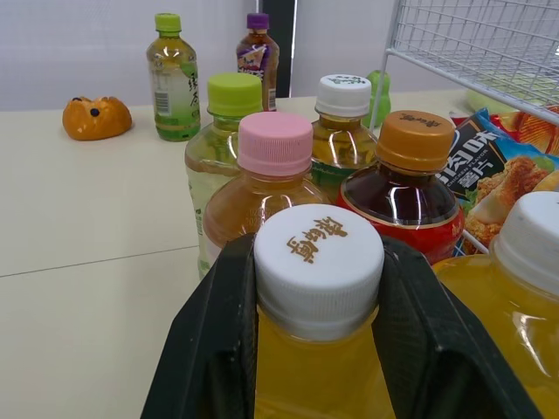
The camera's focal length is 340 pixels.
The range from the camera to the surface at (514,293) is 3.7 in.
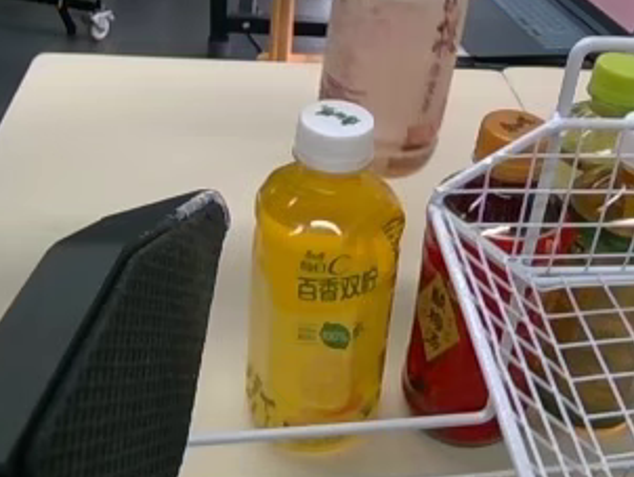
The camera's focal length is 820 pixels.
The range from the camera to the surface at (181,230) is 3.5 in.
